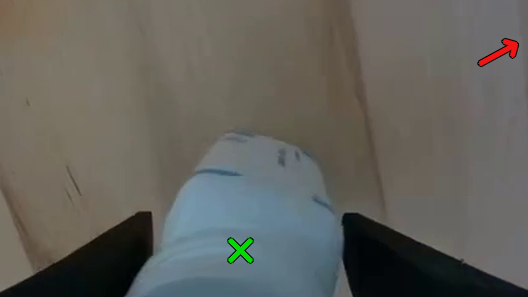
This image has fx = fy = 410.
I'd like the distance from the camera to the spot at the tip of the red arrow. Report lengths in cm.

About 13.7 cm.

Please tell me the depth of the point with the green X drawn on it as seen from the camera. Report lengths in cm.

About 6.7 cm.

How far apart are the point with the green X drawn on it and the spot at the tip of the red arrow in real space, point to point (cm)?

About 11.9 cm.

